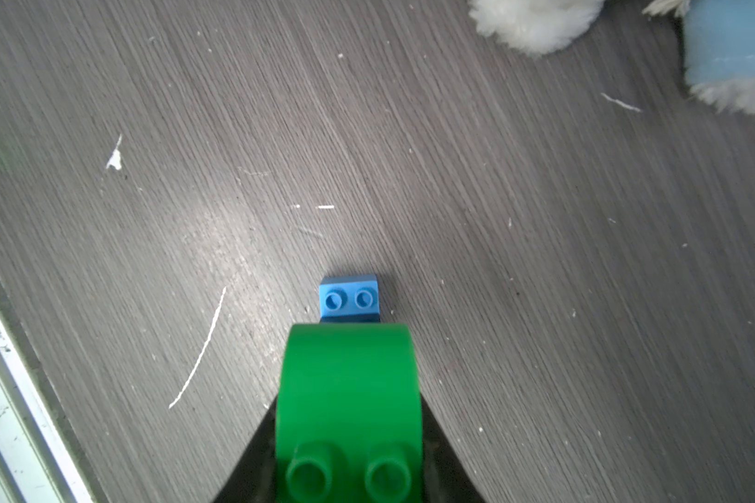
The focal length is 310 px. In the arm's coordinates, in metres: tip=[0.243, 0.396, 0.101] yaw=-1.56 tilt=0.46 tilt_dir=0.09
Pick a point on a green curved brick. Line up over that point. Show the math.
Green curved brick: at (348, 409)
Spot straight below the gripper: (357, 405)
Error right in the image ≈ -0.001 m
Error up in the image ≈ 0.013 m
Image right, in the arm's axes = (cos(yaw), sin(yaw)) = (cos(-1.56), sin(-1.56)) = (0.011, -1.000)
Image up, in the arm's axes = (-sin(yaw), cos(yaw)) = (1.000, 0.011)
Move = error right · image right + error up · image up = -0.001 · (0.011, -1.000) + 0.013 · (1.000, 0.011) = (0.013, 0.001) m
New position = tip + move = (0.243, 0.396) + (0.013, 0.001) = (0.256, 0.397) m
Length of the move = √(0.013² + 0.001²) = 0.013 m
Lined up before the move (within 0.02 m)? 0.013 < 0.02, so yes
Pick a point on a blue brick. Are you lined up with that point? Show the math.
Blue brick: at (350, 293)
Spot straight below the gripper: (357, 405)
Error right in the image ≈ -0.007 m
Error up in the image ≈ 0.018 m
Image right, in the arm's axes = (cos(yaw), sin(yaw)) = (cos(-1.56), sin(-1.56)) = (0.011, -1.000)
Image up, in the arm's axes = (-sin(yaw), cos(yaw)) = (1.000, 0.011)
Move = error right · image right + error up · image up = -0.007 · (0.011, -1.000) + 0.018 · (1.000, 0.011) = (0.018, 0.007) m
New position = tip + move = (0.243, 0.396) + (0.018, 0.007) = (0.261, 0.403) m
Length of the move = √(0.018² + 0.007²) = 0.019 m
Lined up (within 0.02 m)? 0.019 < 0.02, so yes
